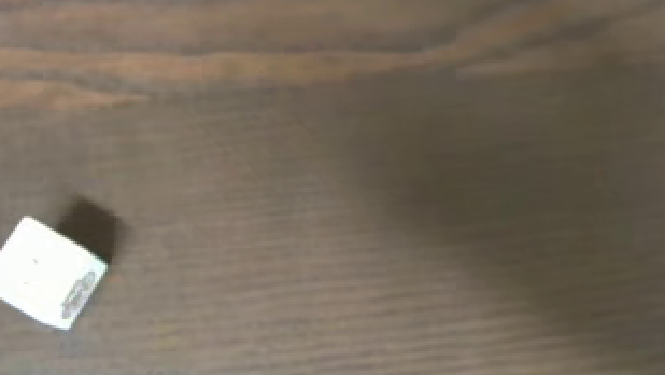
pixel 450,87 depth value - 316 millimeters
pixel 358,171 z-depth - 302 millimeters
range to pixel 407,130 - 309 millimeters
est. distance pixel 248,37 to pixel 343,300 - 126 millimeters
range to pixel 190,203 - 295 millimeters
